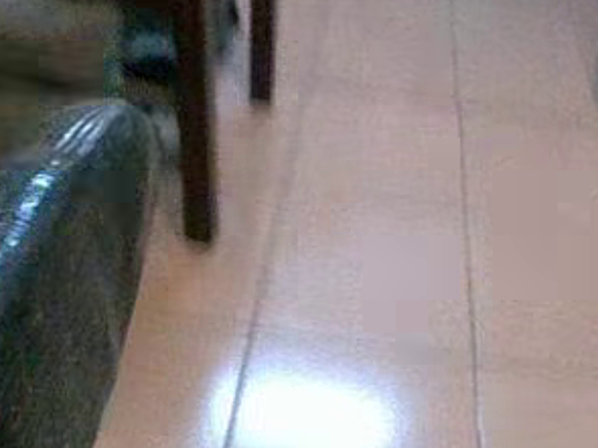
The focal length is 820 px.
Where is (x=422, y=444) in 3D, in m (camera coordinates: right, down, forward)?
(0.146, 0.257, 1.000)

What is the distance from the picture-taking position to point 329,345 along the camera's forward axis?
42.89 inches

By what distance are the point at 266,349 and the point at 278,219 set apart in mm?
233

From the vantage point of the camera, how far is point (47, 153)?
7.8 cm

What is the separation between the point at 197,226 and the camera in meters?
1.173

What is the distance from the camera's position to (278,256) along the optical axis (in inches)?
47.06

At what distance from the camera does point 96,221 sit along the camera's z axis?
0.082 meters

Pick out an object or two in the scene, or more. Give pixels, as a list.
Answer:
- tiled floor (363, 260)

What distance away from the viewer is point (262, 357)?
3.510 ft

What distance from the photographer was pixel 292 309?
3.700ft

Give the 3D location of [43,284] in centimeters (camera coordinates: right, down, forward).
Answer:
(-2.1, 0.5, 7.1)

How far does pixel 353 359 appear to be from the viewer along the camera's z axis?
1076 mm
